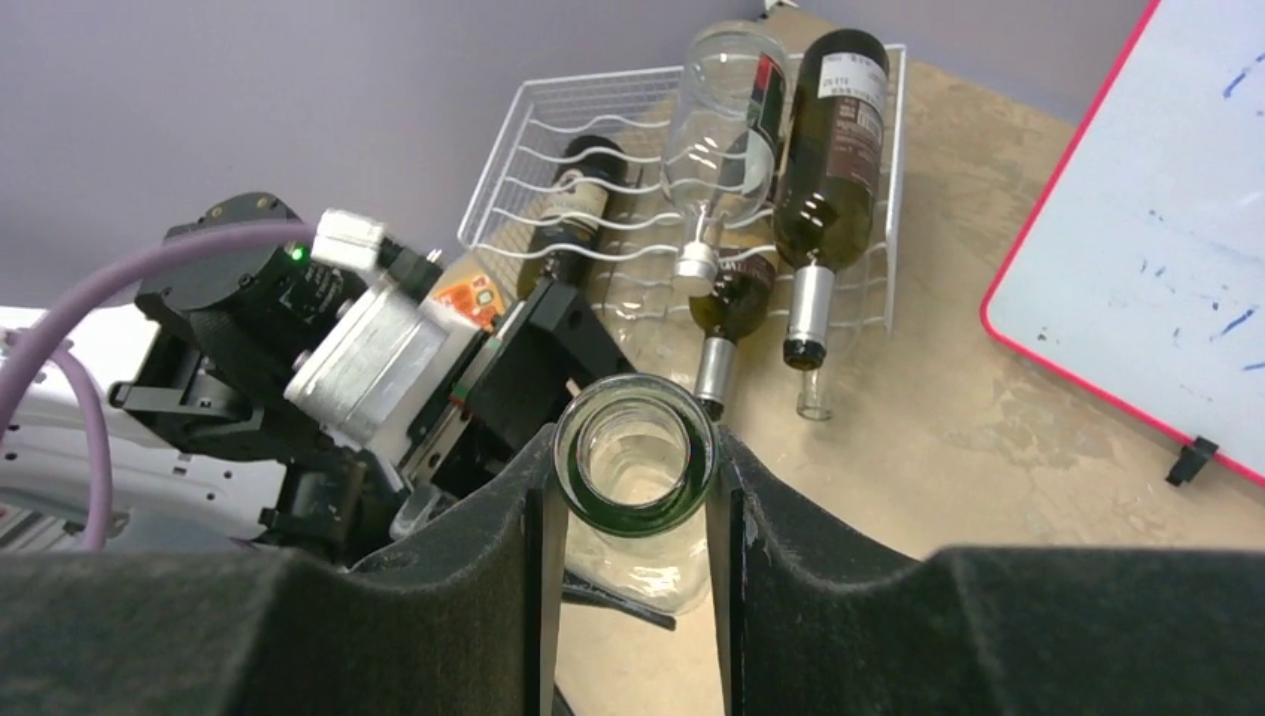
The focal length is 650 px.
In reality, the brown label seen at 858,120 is 39 mm wide.
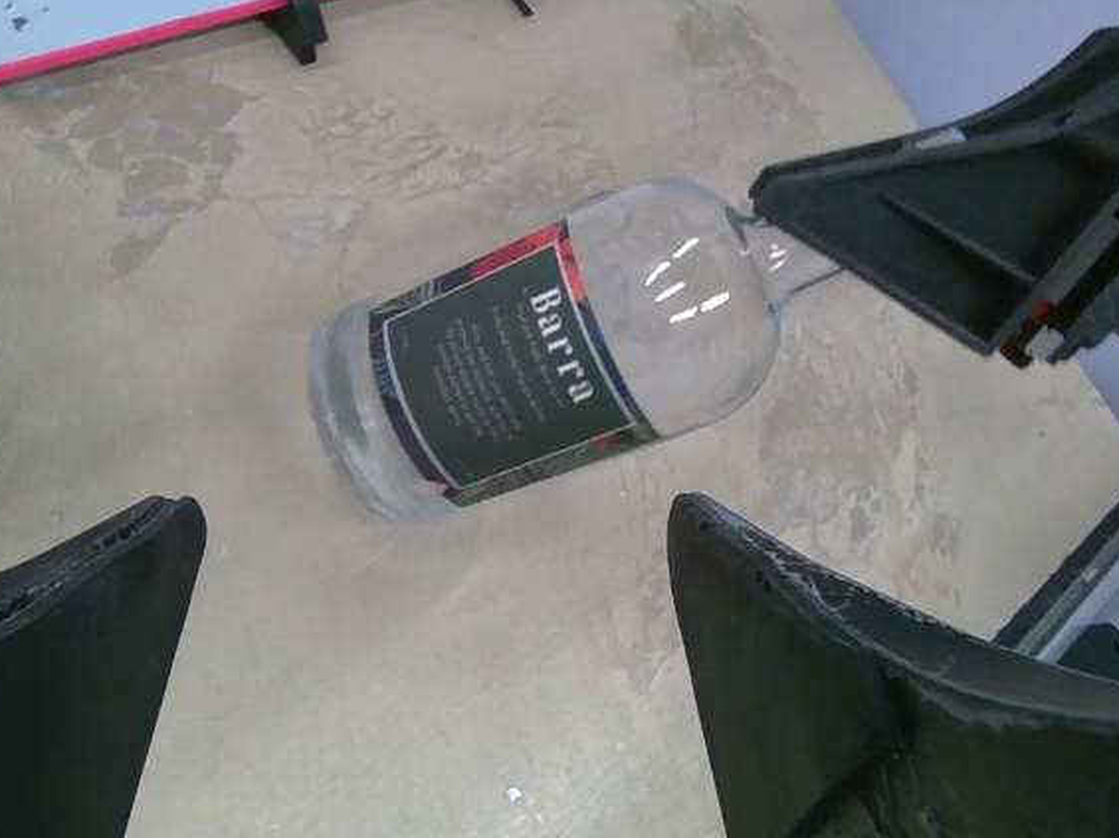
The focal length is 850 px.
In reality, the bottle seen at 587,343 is 77 mm wide.
